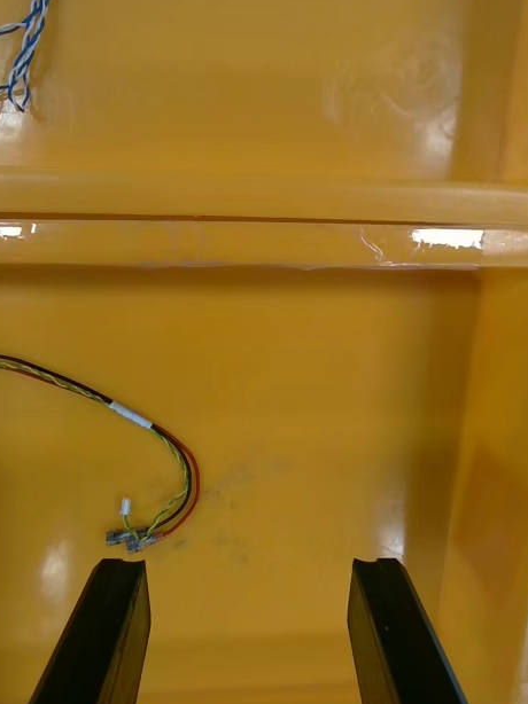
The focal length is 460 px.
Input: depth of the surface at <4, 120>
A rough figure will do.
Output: 202 millimeters
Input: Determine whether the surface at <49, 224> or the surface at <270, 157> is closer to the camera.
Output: the surface at <49, 224>
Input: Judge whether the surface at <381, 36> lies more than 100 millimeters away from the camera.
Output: yes
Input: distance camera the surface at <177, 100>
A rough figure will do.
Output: 208 millimeters
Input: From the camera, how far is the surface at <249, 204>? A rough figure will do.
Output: 161 millimeters
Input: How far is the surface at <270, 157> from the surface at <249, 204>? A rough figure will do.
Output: 71 millimeters
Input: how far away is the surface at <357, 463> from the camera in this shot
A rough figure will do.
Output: 260 millimeters
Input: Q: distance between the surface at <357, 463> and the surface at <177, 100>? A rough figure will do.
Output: 210 millimeters
